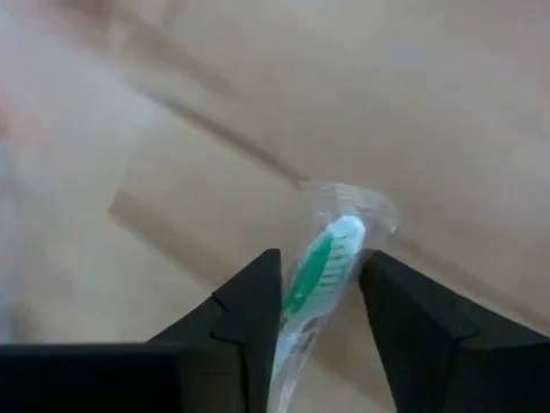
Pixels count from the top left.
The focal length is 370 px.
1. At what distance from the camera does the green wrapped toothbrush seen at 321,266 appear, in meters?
approximately 0.095 meters
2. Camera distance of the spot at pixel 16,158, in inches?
approximately 5.4 inches
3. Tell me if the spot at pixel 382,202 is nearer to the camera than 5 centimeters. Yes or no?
no
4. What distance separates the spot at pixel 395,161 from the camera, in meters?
approximately 0.101 meters
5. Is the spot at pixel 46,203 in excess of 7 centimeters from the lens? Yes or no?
yes
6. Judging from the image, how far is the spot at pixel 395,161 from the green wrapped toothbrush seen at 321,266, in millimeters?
approximately 36 millimeters
